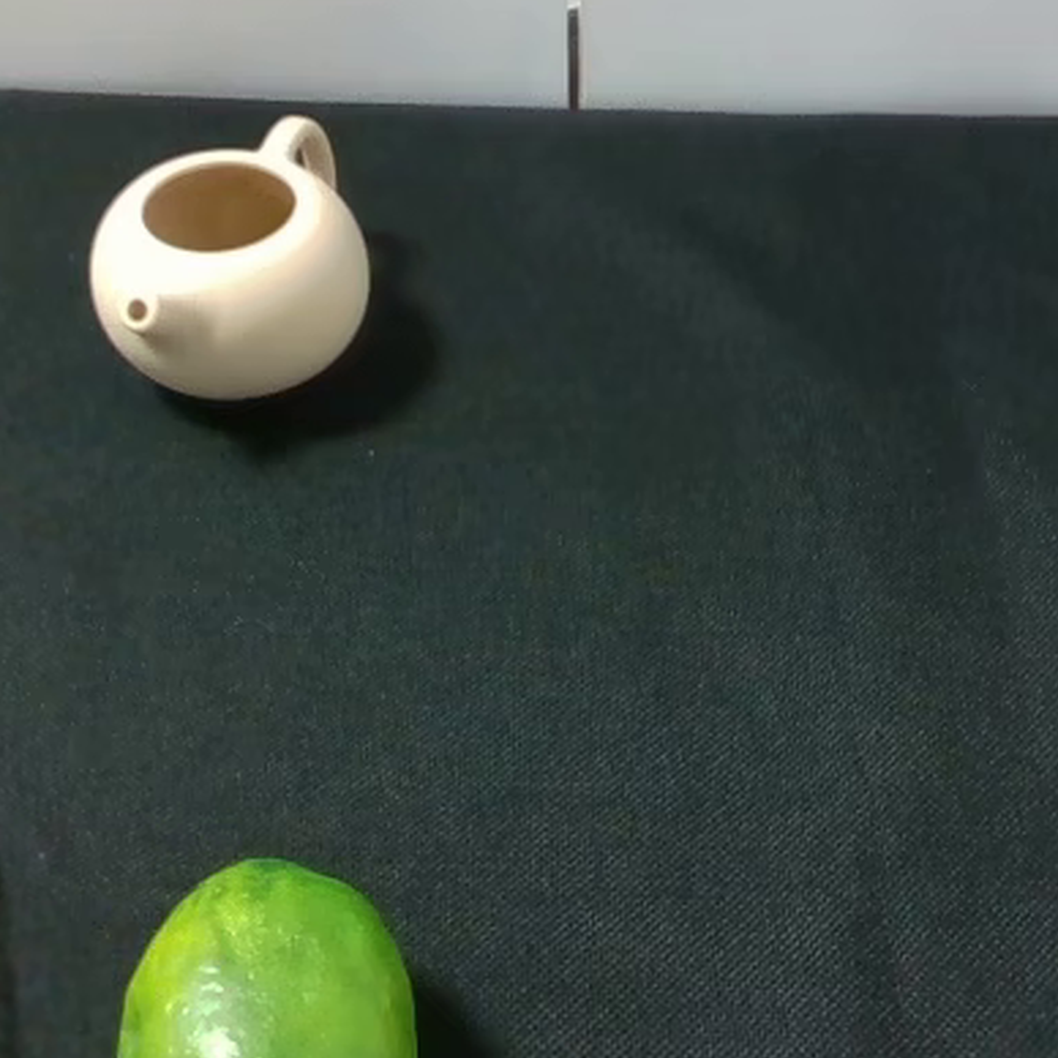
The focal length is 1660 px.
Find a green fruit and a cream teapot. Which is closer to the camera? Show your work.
Green fruit: pixel (265, 1013), depth: about 33.8 cm
Cream teapot: pixel (233, 271), depth: about 50.3 cm
Compare the depths: 33.8 < 50.3
Closer: green fruit
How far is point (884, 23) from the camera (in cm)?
65.4
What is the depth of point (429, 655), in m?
0.473
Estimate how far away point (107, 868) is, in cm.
42.6
